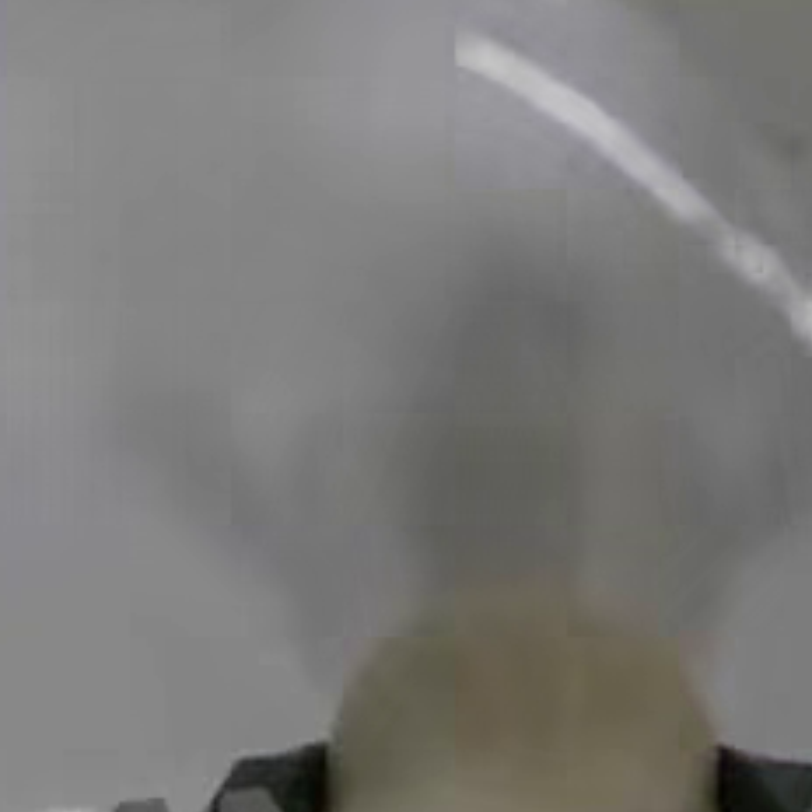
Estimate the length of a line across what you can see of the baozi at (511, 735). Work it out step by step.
Real span ~ 7.7 cm
Endpoints: (334, 735), (715, 735)
Span in the image = 715 - 334 = 381 px
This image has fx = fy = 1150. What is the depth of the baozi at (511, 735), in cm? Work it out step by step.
Distance from the camera = focal length * real span / span in the image = 1150 * 7.7 / 381 = 23.2 cm
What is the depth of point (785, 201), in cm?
32.1
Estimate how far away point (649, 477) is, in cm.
30.6
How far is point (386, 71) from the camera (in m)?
0.294
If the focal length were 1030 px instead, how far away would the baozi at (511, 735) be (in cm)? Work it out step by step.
Distance from the camera = focal length * real span / span in the image = 1030 * 7.7 / 381 = 20.8 cm
